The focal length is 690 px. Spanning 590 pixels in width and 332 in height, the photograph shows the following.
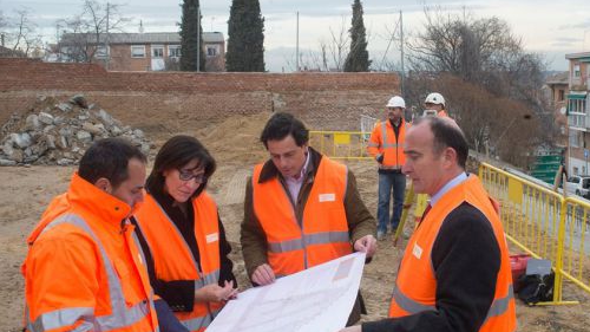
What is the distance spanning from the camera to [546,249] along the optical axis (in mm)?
7470

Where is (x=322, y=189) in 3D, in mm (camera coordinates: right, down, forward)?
(146, 123, 3577)

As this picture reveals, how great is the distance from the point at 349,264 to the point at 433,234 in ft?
2.18

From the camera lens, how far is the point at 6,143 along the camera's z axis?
735 inches

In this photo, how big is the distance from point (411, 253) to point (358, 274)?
362 millimetres

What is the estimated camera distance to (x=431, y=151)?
2465mm

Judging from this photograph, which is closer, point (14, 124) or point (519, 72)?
point (14, 124)

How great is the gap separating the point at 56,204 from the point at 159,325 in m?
0.70

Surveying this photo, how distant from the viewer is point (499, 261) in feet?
7.43

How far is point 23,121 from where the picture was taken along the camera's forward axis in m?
20.1

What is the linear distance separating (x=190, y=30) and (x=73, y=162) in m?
23.8

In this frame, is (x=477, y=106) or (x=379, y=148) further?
(x=477, y=106)

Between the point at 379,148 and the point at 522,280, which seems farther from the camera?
the point at 379,148

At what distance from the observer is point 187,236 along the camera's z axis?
3.24 meters

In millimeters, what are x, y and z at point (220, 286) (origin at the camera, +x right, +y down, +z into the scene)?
(-356, 575, 3300)

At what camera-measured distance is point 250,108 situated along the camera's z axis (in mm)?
27587

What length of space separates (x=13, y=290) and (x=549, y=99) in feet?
205

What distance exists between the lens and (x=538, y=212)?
7529 millimetres

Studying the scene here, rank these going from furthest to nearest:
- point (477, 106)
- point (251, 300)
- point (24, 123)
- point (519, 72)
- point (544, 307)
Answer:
point (519, 72), point (477, 106), point (24, 123), point (544, 307), point (251, 300)

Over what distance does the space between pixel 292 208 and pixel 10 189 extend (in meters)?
12.5

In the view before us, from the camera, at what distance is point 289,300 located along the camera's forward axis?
9.33 feet

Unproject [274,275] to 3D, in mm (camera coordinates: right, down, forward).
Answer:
(-102, 552, 3460)

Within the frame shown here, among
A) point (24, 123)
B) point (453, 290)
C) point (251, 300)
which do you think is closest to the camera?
point (453, 290)
